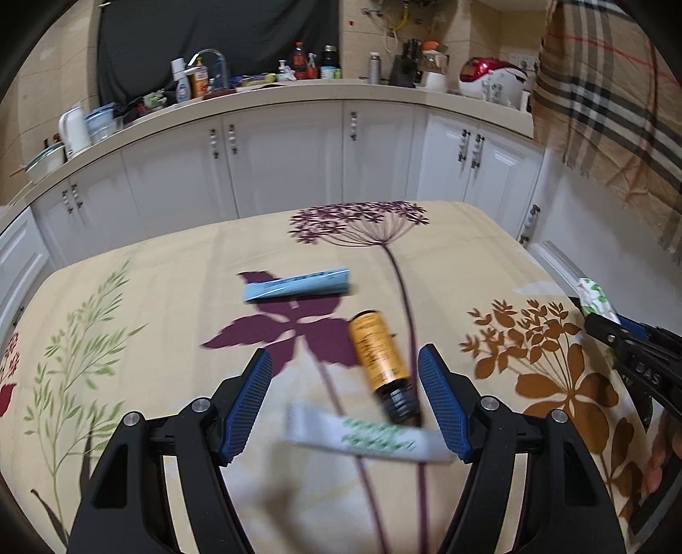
(1) Can you tell me which is farther away, the spot at (380,197) or the spot at (192,113)?
Solution: The spot at (380,197).
(2) Give me the depth of the spot at (141,347). [meters]
Solution: Approximately 0.163 m.
(3) From this vantage point, how far off is the spot at (283,220)? [meters]
Solution: Approximately 0.298 m.
(4) Give me the range from the camera to the spot at (296,219). [meters]
Solution: Approximately 0.298 m.
(5) Looking at this photo, what's the depth of the spot at (456,433)? [meters]
Solution: Approximately 0.069 m.
